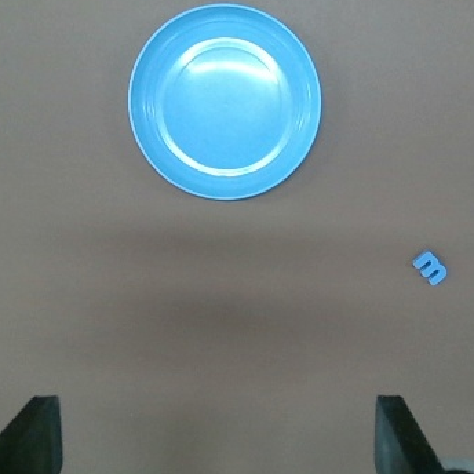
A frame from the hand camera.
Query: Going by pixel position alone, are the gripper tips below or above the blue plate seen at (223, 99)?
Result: The gripper tips appear below the blue plate seen at (223, 99) in the picture.
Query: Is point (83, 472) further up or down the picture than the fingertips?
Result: Point (83, 472) is further down in the picture.
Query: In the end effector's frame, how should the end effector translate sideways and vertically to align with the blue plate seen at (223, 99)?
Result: Move the gripper 0.022 m to the left and 0.138 m up.
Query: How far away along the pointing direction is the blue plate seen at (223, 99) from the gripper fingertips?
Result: The blue plate seen at (223, 99): 0.410 m.
